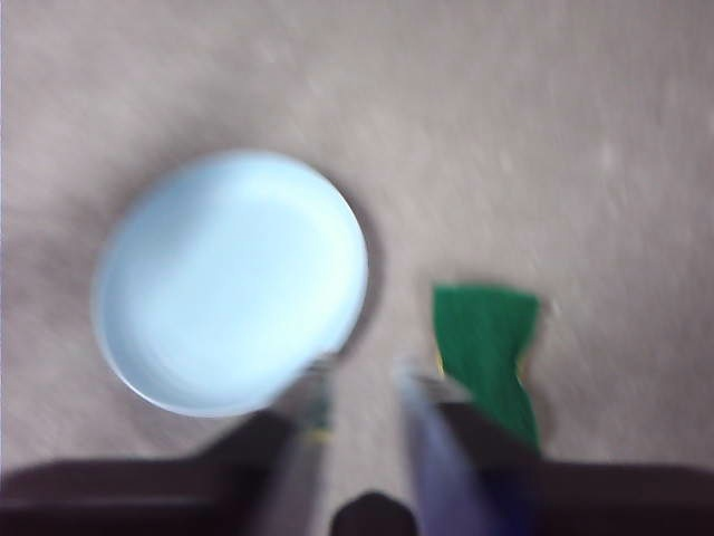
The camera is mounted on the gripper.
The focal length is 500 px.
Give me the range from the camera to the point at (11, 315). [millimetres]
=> 399 millimetres
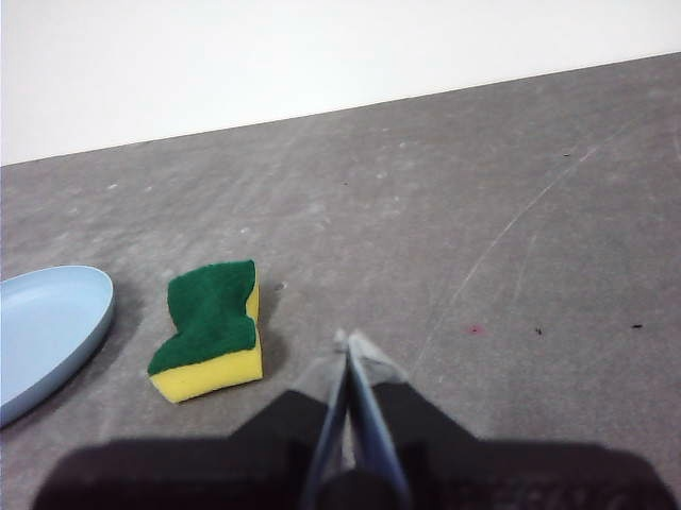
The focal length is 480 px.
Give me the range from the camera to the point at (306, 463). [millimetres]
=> 72 millimetres
